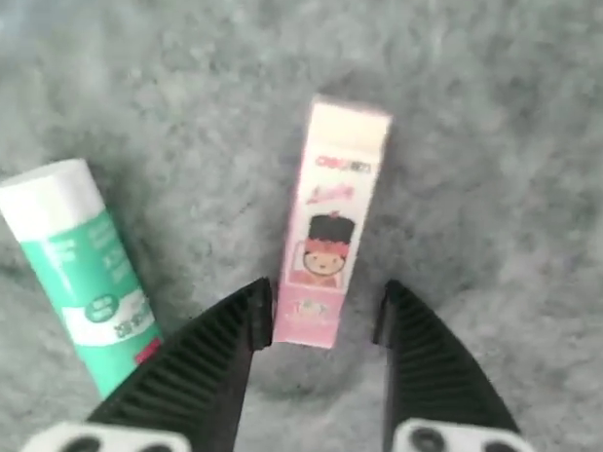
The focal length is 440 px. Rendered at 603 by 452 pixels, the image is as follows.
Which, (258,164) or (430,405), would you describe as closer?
(430,405)

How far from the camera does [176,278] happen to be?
0.406 ft

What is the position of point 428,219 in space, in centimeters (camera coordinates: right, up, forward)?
(3.3, 0.2, 11.4)

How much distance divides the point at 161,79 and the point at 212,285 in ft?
0.183

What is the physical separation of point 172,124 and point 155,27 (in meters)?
0.021

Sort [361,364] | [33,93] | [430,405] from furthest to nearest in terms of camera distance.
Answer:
[361,364] → [33,93] → [430,405]

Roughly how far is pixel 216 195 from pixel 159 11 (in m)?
0.043

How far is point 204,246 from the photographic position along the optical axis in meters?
0.120

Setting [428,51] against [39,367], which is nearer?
[428,51]

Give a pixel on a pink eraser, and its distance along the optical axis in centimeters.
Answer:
(332, 224), 9.9 centimeters

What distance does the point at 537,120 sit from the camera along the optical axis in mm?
103

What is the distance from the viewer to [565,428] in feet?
0.460

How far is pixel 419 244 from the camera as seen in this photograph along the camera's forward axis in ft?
0.383

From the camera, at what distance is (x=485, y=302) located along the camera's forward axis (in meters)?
0.123

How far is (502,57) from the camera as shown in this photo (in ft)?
0.322

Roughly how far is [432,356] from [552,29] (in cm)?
7.6

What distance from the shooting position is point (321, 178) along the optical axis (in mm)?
94

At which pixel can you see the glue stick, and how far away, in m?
[80,267], 0.105 m

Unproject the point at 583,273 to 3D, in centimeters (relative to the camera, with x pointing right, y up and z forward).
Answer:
(7.6, -1.3, 11.8)
